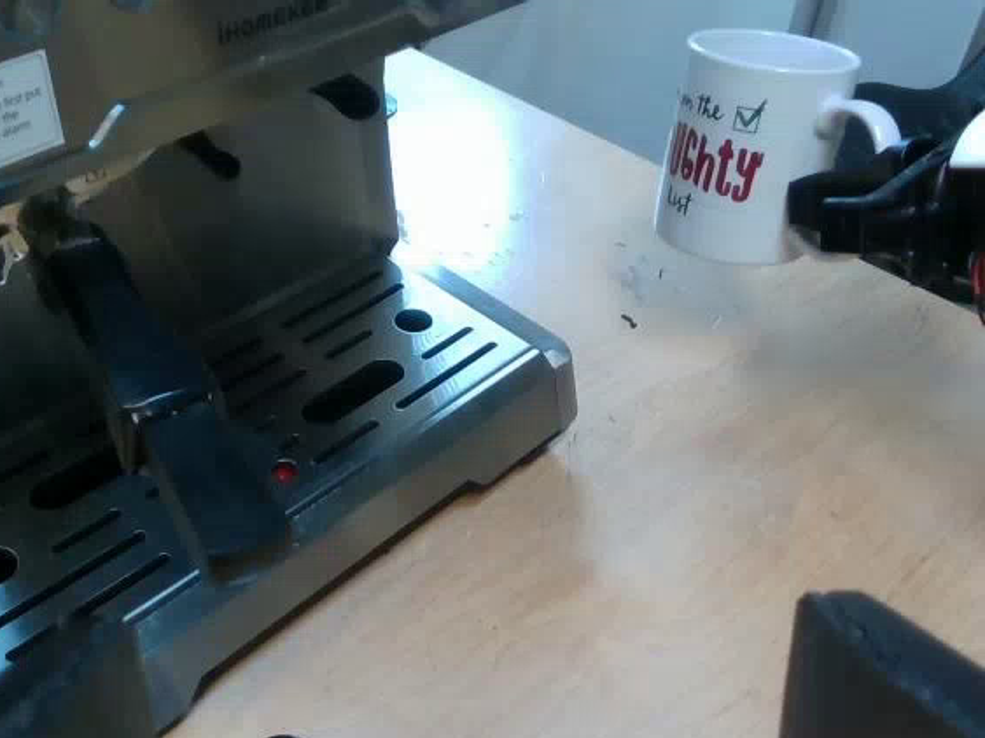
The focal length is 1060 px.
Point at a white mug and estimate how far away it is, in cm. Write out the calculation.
Location: (749, 149)
Endpoints: (760, 263), (804, 37)
Size in pixels = sqrt((804 - 760)^2 + (263 - 37)^2) = 230 px
True size: about 11.4 cm
Distance from the camera = focal length * true size / size in pixels = 1060 * 11.4 / 230 = 52.5 cm
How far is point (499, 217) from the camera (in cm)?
68.7
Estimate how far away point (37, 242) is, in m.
0.30
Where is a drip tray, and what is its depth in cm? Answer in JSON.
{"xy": [443, 359], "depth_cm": 49.3}
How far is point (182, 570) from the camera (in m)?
0.40
